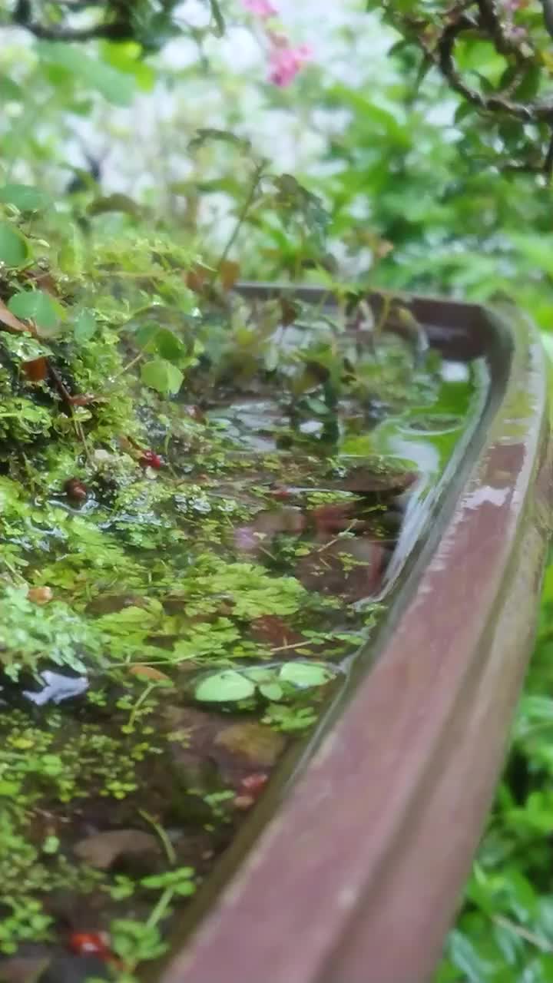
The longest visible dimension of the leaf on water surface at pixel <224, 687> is 1.6 cm.
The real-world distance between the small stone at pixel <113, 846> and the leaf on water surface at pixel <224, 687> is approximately 5.9 cm.
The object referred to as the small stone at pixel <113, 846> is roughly 2.0 cm long.
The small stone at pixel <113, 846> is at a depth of 33.6 cm.
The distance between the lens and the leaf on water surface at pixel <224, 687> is 37.8 cm.
